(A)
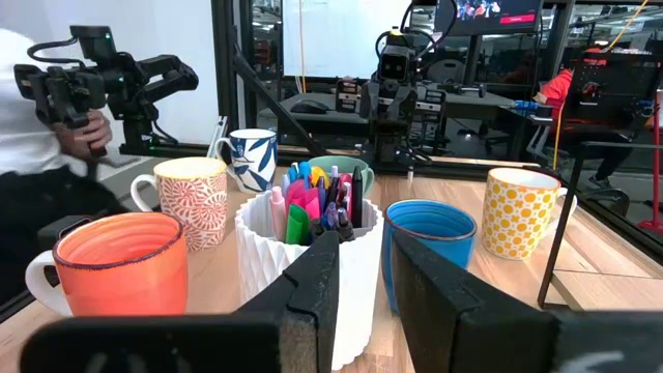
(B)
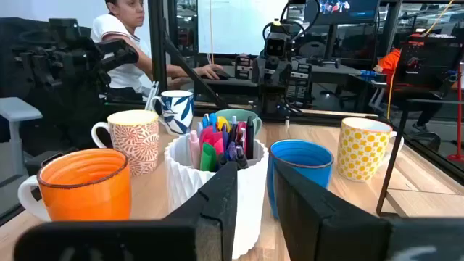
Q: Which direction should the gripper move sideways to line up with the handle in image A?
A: left
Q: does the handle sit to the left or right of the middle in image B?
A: left
